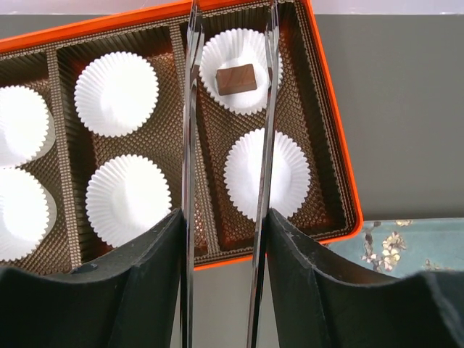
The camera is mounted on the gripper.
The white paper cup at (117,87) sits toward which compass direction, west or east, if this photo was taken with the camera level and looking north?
west
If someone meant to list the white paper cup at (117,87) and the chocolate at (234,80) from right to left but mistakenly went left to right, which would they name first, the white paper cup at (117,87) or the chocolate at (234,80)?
the white paper cup
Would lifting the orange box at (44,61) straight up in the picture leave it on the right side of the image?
no
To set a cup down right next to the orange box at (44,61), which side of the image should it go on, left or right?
left
